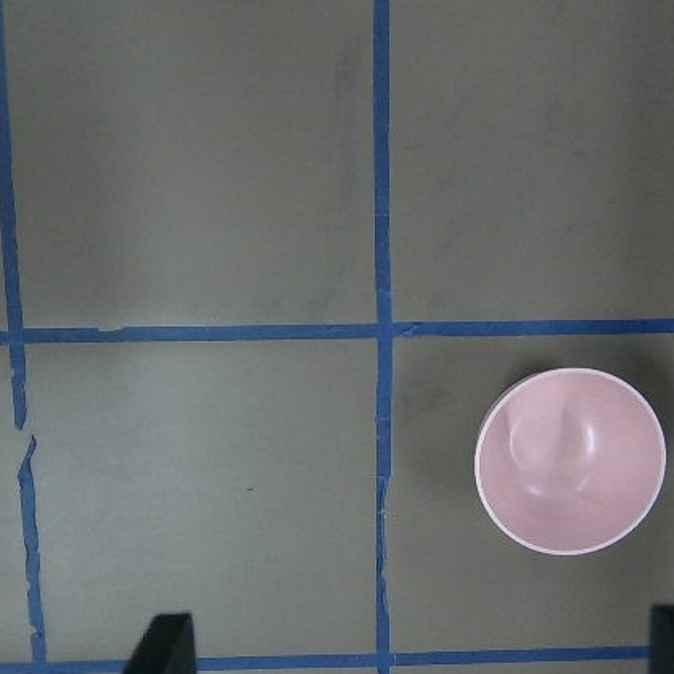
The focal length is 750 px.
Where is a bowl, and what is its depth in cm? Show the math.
Location: (571, 444)
Edges: (475, 461), (665, 461)
Apparent size = 665 - 475 = 190 px
Actual size ≈ 11.7 cm
Distance from the camera = focal length · actual size / apparent size = 750 · 11.7 / 190 = 46.2 cm
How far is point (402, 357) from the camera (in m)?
0.504
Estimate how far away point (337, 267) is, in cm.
49.3
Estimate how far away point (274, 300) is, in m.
0.494
